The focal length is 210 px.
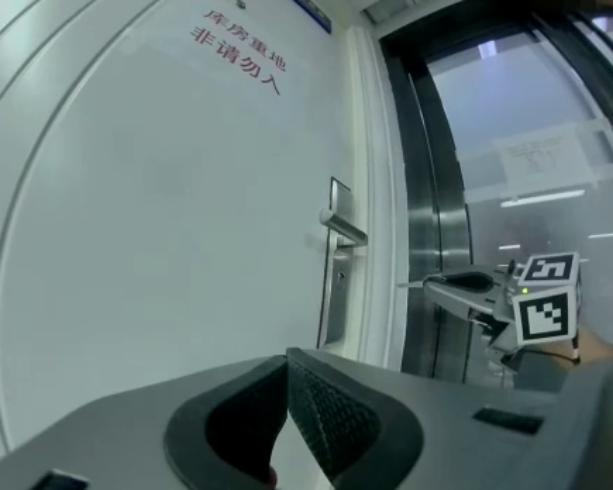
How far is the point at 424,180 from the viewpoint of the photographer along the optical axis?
0.705 meters

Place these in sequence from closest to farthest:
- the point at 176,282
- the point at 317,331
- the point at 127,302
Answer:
the point at 127,302 < the point at 176,282 < the point at 317,331

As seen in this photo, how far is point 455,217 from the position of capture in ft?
2.311

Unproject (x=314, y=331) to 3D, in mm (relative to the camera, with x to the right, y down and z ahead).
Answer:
(16, 150, 352)

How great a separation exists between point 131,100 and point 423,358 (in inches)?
33.15

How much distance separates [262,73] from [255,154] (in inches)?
7.08

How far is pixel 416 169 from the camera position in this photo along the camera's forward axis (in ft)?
2.401

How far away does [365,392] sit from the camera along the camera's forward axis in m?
0.067

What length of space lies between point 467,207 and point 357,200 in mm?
516

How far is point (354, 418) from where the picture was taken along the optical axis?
0.204 ft

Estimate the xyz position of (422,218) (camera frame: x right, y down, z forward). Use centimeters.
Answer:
(39.3, -8.9, 68.3)

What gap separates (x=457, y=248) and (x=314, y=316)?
62.2 centimetres

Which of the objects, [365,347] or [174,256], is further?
[365,347]

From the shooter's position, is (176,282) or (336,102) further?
(336,102)

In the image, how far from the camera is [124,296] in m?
0.161

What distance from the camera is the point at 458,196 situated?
0.713 meters

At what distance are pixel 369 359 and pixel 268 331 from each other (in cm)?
25.6

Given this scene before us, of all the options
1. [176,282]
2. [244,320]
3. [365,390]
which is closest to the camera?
[365,390]

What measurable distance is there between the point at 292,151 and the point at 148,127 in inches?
9.07

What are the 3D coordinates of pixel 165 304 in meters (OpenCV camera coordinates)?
(-0.148, 0.064, 0.190)

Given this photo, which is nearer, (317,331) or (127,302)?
(127,302)

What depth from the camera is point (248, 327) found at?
0.261 metres

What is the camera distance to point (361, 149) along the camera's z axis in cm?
51.7
